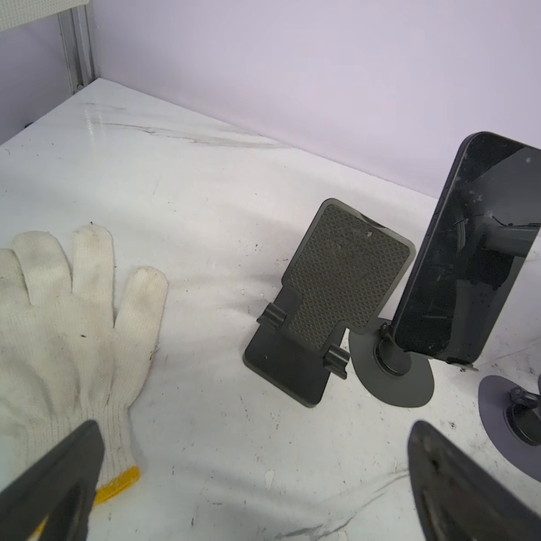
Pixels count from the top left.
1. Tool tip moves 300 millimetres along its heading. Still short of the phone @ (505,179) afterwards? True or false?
false
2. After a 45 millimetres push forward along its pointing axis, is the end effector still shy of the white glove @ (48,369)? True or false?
true
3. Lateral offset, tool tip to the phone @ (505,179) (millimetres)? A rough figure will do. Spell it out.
right by one hundred sixty millimetres
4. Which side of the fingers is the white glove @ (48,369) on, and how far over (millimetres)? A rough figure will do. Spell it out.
left by one hundred forty-three millimetres
